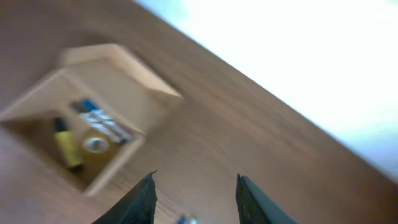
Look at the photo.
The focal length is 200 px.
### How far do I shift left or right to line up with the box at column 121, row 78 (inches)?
7.3 inches left

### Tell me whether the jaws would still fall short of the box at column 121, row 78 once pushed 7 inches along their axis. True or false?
true

